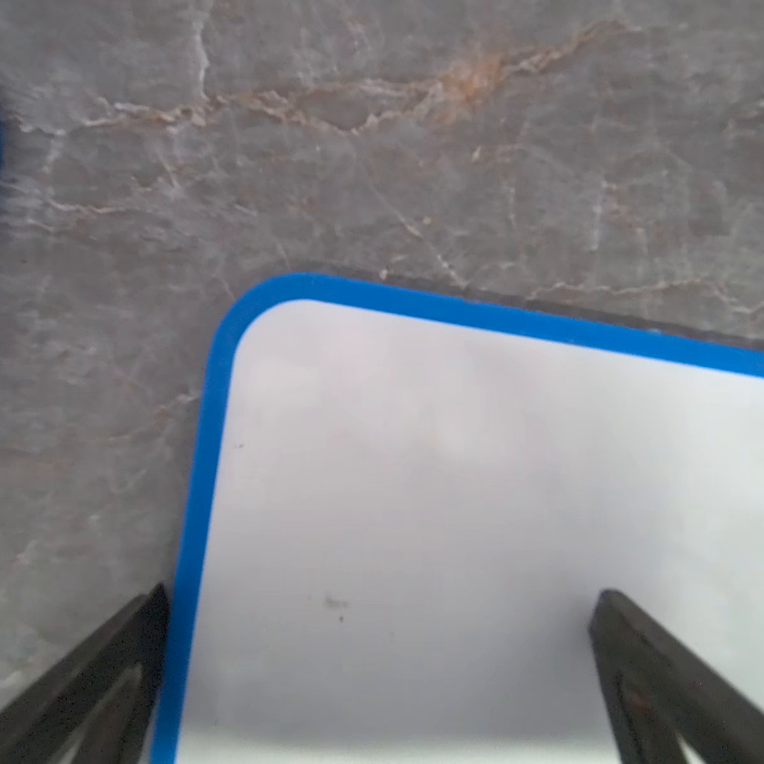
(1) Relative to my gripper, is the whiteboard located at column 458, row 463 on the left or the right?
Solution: Right.
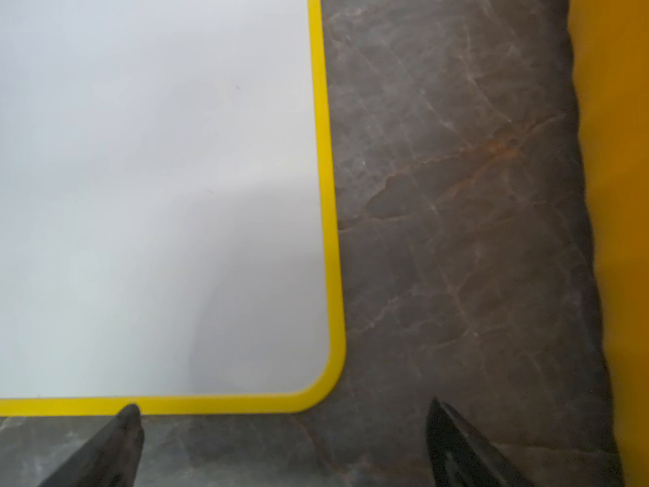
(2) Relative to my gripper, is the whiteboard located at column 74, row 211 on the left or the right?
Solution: Left.
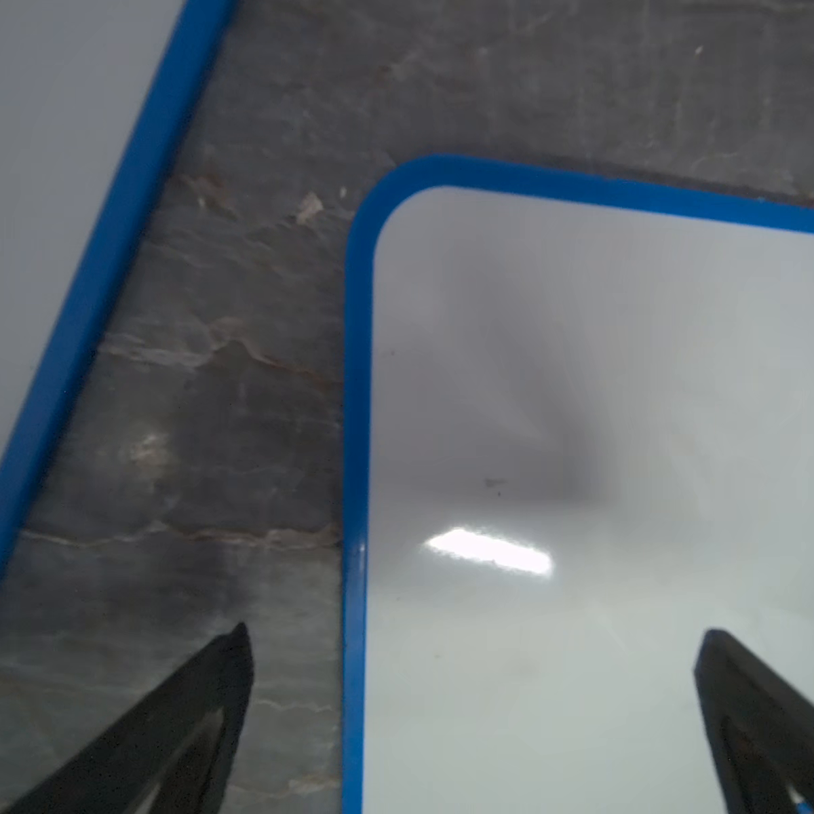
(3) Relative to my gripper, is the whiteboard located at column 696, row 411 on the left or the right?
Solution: Right.
